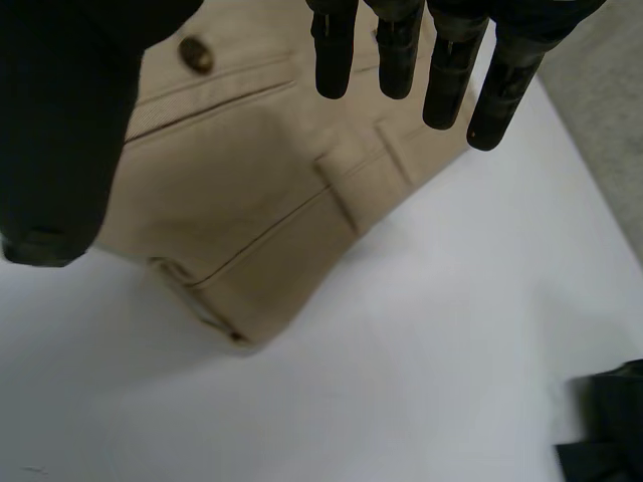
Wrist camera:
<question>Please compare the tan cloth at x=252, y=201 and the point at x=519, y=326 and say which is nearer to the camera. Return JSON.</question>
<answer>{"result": "tan cloth at x=252, y=201"}</answer>
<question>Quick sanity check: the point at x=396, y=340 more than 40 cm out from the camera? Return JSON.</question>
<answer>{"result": false}</answer>
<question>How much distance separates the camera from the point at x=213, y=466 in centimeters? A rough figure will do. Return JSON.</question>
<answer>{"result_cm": 16}</answer>
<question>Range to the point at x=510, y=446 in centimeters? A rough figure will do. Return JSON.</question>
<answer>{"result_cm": 26}</answer>
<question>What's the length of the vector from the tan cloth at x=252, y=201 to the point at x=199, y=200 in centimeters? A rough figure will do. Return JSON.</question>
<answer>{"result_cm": 3}</answer>
